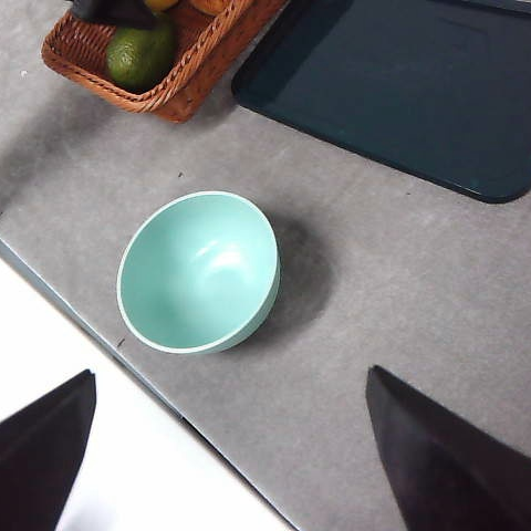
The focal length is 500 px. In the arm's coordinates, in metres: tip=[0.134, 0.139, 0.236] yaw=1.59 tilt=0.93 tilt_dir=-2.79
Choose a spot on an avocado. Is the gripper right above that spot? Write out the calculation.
Avocado: at (139, 52)
Going straight down, the gripper lands at: (375, 471)
Gap right in the picture: about -0.162 m
Gap up in the picture: about 0.368 m
Picture right, in the arm's axes = (cos(yaw), sin(yaw)) = (cos(1.59), sin(1.59)) = (-0.019, 1.000)
Picture up, in the arm's axes = (-sin(yaw), cos(yaw)) = (-1.000, -0.019)
Move = gap right * picture right + gap up * picture up = -0.162 * (-0.019, 1.000) + 0.368 * (-1.000, -0.019) = (-0.365, -0.169) m
Target = tip + move = (0.134, 0.139) + (-0.365, -0.169) = (-0.231, -0.030) m
Distance to move = sqrt((-0.365)^2 + (-0.169)^2) = 0.402 m
Lined up (within 0.02 m)? 0.402 >= 0.02, so no
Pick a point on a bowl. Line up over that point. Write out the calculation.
Bowl: at (198, 271)
Going straight down, the gripper lands at: (375, 471)
Gap right in the picture: about -0.116 m
Gap up in the picture: about 0.150 m
Picture right, in the arm's axes = (cos(yaw), sin(yaw)) = (cos(1.59), sin(1.59)) = (-0.019, 1.000)
Picture up, in the arm's axes = (-sin(yaw), cos(yaw)) = (-1.000, -0.019)
Move = gap right * picture right + gap up * picture up = -0.116 * (-0.019, 1.000) + 0.150 * (-1.000, -0.019) = (-0.148, -0.119) m
Target = tip + move = (0.134, 0.139) + (-0.148, -0.119) = (-0.014, 0.020) m
Distance to move = sqrt((-0.148)^2 + (-0.119)^2) = 0.190 m
Lined up to begin with (within 0.02 m)? 0.190 >= 0.02, so no
